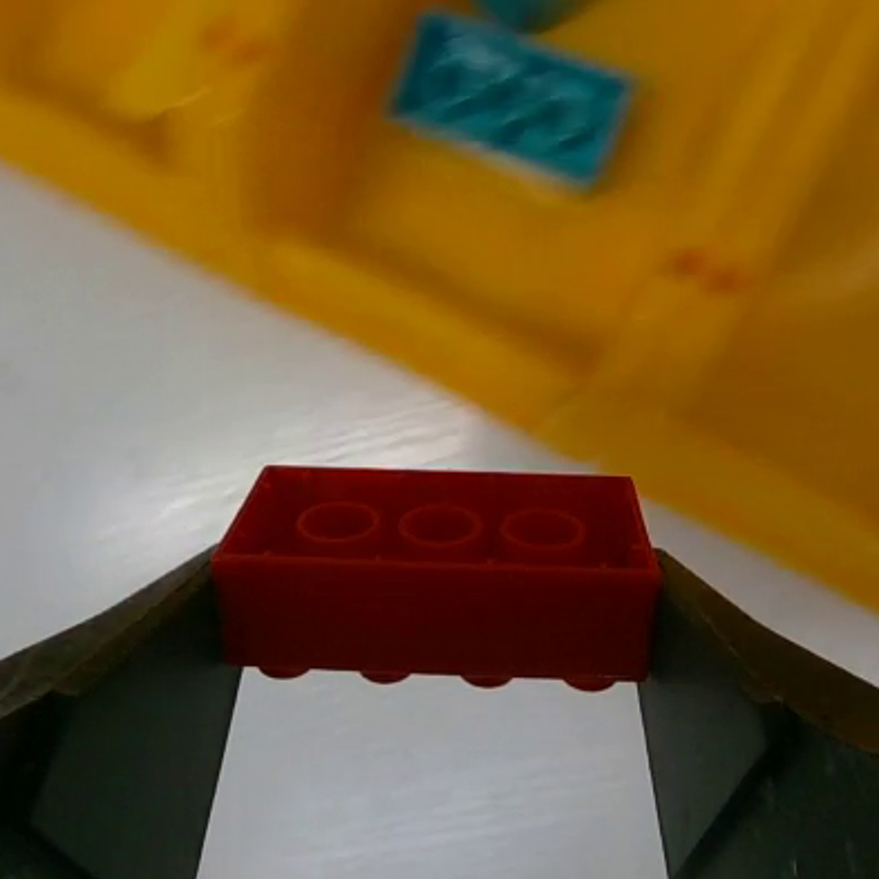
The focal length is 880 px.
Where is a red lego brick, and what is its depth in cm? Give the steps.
Pixel: (493, 580)
Edges: (213, 572), (658, 583)
Apparent size = √((658 − 213)² + (583 − 572)²) = 445 px
Physical size ≈ 6.4 cm
Depth = focal length × physical size / apparent size = 880 × 6.4 / 445 = 12.7 cm
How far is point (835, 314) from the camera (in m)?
0.26
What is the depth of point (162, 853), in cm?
10.7
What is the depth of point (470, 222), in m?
0.27
